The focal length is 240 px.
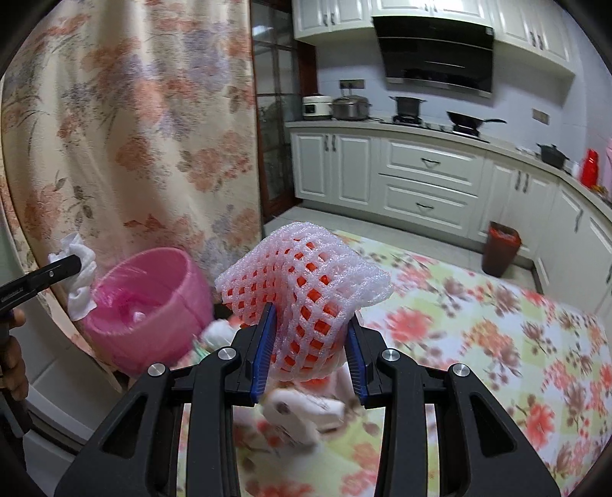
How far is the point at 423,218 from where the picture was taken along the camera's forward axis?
5.067 feet

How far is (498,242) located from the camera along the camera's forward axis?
1103 millimetres

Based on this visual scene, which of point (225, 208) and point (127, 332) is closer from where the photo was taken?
point (127, 332)

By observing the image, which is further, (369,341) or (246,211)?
(246,211)

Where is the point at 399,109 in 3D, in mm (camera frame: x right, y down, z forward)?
(689, -1068, 1426)

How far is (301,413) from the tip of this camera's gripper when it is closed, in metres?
0.14

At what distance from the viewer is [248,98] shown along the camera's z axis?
539 mm

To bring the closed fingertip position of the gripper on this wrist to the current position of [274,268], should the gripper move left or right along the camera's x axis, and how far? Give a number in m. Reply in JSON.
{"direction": "left", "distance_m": 0.018}

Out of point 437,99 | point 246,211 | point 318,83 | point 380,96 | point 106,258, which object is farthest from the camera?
point 318,83

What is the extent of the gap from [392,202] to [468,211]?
0.58m

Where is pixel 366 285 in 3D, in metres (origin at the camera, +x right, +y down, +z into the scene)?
(0.026, 0.014, 0.101)

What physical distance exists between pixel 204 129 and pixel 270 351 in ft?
1.83

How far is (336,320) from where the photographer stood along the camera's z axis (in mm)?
94

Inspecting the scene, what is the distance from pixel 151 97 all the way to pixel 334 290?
51.3 centimetres

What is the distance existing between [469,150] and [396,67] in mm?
937

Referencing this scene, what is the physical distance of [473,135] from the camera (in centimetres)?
117.8

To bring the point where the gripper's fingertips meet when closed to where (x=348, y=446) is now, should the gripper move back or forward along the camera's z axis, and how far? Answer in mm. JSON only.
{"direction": "forward", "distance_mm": 65}

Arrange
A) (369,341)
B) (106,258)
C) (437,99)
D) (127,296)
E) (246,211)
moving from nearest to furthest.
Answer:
(369,341) < (106,258) < (127,296) < (246,211) < (437,99)

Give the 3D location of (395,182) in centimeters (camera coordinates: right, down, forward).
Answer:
(62.5, -49.7, 154.8)

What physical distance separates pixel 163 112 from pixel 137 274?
1.176 feet

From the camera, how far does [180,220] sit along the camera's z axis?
465 mm

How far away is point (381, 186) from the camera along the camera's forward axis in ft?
5.32

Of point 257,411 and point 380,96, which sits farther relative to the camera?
point 380,96

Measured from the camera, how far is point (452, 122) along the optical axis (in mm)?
1287

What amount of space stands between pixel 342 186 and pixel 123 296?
169.1 centimetres

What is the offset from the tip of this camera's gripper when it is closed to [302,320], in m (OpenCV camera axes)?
(-0.003, -0.007, -0.029)

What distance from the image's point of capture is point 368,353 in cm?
7.9
